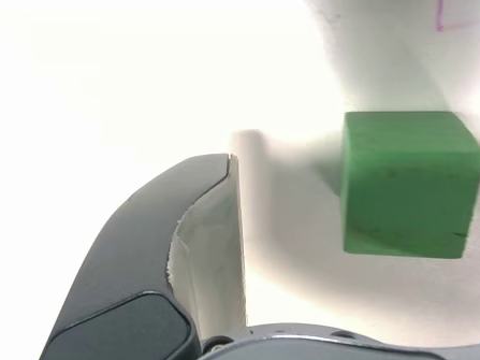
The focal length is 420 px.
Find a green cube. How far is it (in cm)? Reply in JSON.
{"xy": [412, 164], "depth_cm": 12.5}
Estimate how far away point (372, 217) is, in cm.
13.5
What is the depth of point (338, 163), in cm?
17.2
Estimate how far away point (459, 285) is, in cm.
19.2
